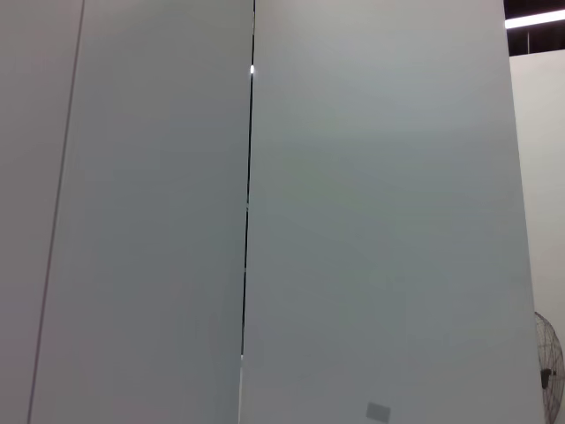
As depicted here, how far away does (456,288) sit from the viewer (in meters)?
0.72

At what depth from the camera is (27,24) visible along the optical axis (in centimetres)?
44.7

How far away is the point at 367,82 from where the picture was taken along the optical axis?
0.84 meters

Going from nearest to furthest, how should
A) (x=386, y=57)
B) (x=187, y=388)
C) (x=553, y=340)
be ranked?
1. (x=187, y=388)
2. (x=386, y=57)
3. (x=553, y=340)

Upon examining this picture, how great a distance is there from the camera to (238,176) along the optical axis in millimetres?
831

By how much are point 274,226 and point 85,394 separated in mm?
407

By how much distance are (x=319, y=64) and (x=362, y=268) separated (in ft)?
1.12

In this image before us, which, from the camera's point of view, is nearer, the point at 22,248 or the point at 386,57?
the point at 22,248

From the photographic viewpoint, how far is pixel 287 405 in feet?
2.48

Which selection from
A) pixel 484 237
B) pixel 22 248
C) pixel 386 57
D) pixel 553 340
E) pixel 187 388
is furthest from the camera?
pixel 553 340

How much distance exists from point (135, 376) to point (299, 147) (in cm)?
44.0

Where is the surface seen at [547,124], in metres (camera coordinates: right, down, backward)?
(1.313, -0.437, -2.632)

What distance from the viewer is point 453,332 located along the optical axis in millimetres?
710

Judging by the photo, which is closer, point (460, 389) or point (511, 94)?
point (460, 389)

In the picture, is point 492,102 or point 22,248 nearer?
point 22,248

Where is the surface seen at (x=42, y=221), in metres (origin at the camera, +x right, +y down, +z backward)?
(-0.194, 0.006, -0.451)

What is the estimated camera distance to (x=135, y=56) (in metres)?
0.59

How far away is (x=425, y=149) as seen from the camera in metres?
0.78

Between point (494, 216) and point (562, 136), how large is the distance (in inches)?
85.79

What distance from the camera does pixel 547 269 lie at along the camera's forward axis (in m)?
2.41

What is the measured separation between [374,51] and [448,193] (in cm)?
25.9

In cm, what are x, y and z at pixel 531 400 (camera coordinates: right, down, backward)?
(31.2, 22.8, -66.3)

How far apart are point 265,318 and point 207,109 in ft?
1.03
